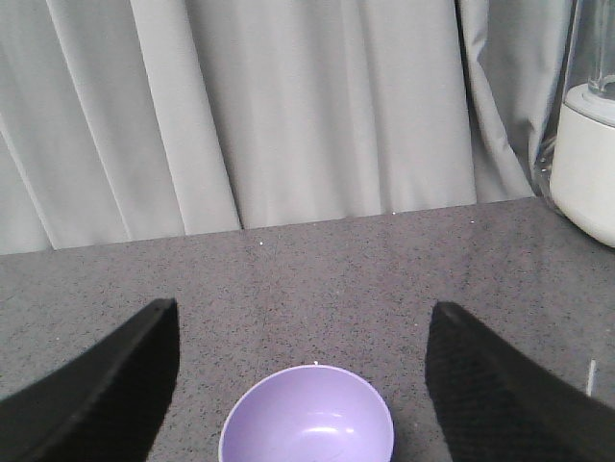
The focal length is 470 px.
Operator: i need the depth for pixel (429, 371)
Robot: 8.6 cm
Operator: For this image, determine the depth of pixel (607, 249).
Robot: 57.4 cm
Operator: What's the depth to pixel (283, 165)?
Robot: 74.0 cm
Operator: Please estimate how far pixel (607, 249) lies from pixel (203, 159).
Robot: 55.0 cm
